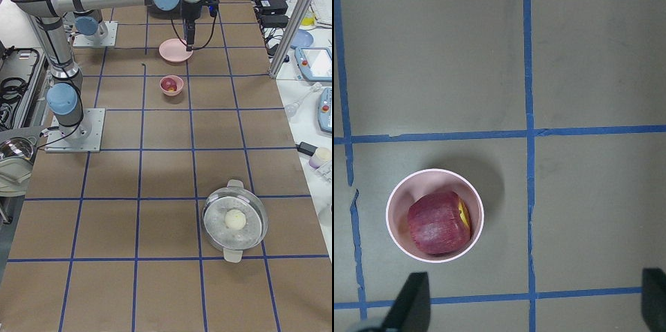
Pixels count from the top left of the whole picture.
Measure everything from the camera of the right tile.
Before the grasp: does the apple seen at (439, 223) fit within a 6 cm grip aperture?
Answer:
No.
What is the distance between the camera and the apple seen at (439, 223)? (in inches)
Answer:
About 16.5 in.
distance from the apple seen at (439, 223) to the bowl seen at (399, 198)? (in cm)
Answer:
6.2 cm
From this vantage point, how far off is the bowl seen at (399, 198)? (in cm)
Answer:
Roughly 43.6 cm.
